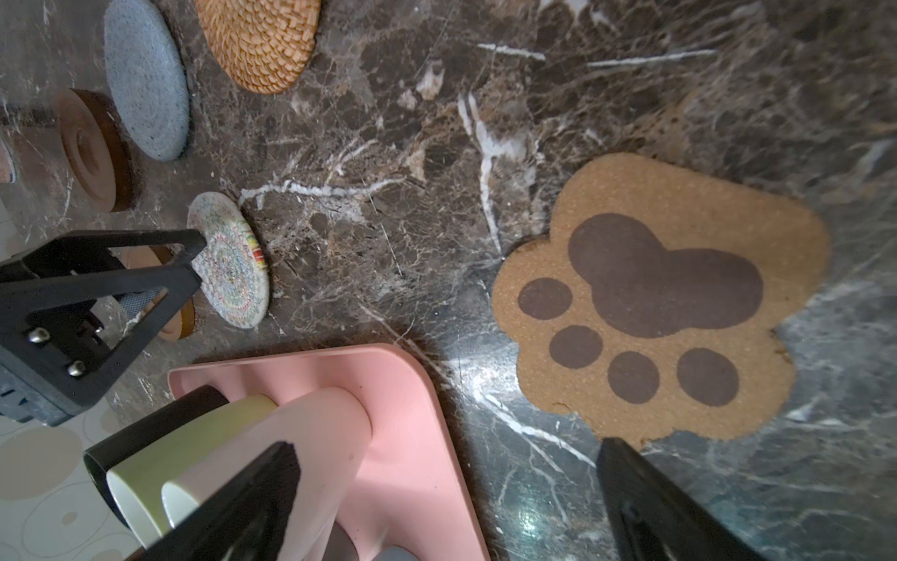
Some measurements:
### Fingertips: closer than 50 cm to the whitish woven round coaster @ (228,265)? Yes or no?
yes

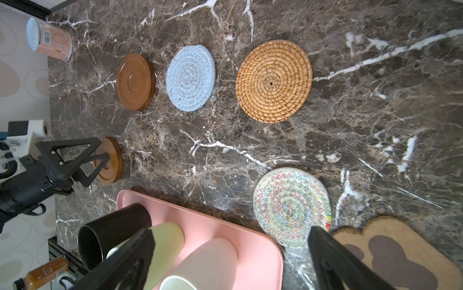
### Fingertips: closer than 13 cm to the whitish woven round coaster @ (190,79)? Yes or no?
no

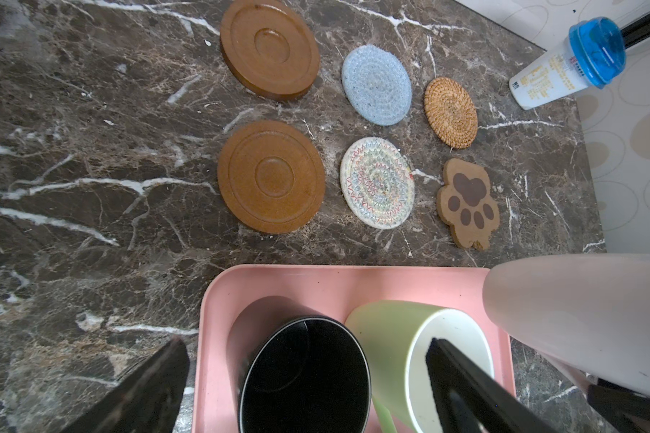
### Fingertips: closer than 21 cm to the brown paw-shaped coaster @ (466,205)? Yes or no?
no

